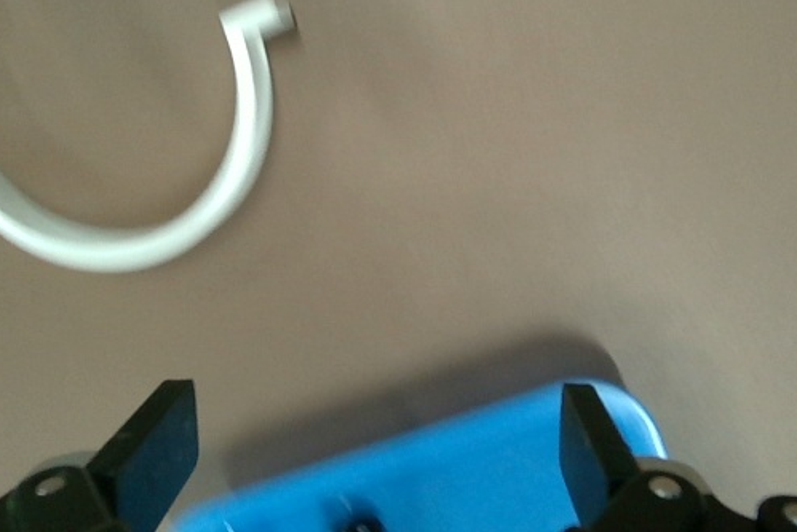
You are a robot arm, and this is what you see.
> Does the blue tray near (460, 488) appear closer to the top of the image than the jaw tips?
No.
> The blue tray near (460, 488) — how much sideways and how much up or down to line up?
Right 33 millimeters, then down 116 millimeters.
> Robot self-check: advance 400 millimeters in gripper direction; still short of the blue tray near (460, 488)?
No.
